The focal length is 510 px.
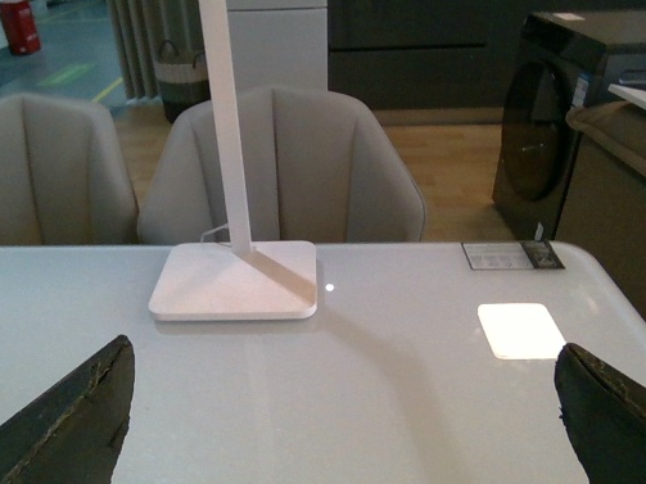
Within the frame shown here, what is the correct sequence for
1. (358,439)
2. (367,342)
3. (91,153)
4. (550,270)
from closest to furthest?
1. (358,439)
2. (367,342)
3. (550,270)
4. (91,153)

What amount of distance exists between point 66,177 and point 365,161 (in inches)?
21.67

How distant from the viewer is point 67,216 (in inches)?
37.20

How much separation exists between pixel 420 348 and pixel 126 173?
2.008 ft

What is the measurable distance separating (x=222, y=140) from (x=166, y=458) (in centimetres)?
37.4

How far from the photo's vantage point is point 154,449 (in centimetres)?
49.7

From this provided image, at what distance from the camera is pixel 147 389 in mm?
566

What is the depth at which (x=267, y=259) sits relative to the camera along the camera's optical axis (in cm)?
75.3

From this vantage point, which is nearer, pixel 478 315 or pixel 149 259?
pixel 478 315

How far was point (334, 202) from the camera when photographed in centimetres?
94.2

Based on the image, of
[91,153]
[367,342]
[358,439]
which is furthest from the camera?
[91,153]

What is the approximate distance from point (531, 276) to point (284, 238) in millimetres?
445

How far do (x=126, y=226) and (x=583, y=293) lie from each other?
29.24 inches

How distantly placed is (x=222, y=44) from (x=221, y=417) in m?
0.431

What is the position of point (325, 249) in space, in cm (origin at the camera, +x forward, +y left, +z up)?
(82.7, -0.4, -1.2)

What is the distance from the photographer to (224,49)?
0.615m

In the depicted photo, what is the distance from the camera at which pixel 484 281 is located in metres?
0.749

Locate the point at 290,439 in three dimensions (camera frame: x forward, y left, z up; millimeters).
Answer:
(513, 33, -200)

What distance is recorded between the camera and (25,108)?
0.920m

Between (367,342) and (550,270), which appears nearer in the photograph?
(367,342)

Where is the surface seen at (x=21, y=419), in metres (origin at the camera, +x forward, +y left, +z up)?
(0.072, 0.044, -0.026)

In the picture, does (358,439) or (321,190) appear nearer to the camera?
(358,439)

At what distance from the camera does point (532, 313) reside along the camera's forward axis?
2.250 ft
